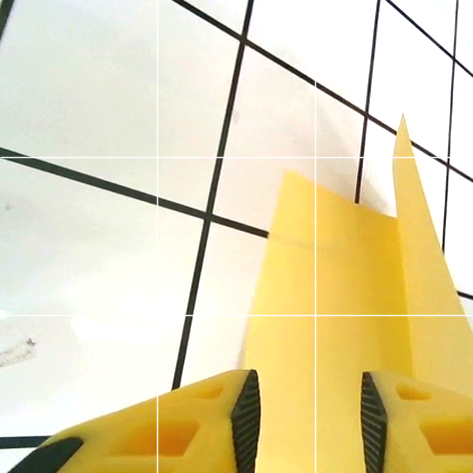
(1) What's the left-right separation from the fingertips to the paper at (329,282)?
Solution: right 1.2 centimeters
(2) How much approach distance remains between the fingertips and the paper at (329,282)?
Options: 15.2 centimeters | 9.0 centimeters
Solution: 15.2 centimeters
